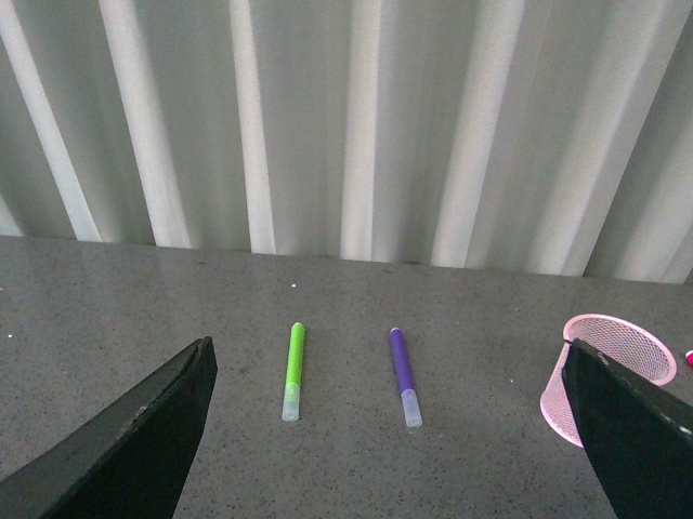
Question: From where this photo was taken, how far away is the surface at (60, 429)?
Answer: 40.2 centimeters

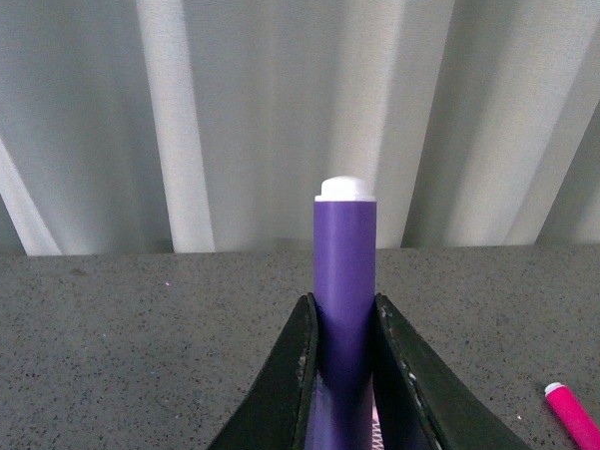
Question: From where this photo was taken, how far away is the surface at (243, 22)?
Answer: 30.9 centimeters

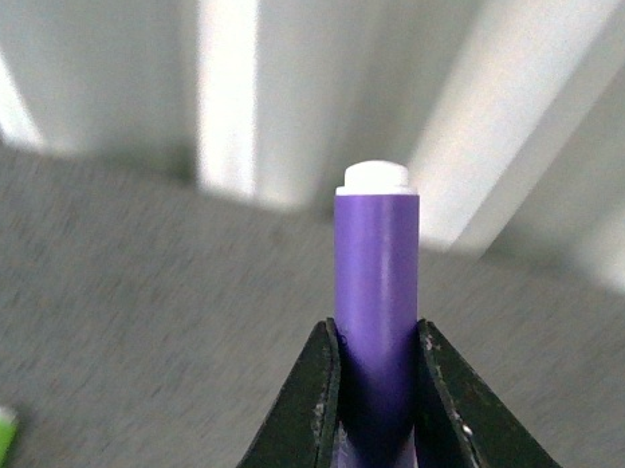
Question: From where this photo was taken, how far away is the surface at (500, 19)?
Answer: 25.6 centimeters

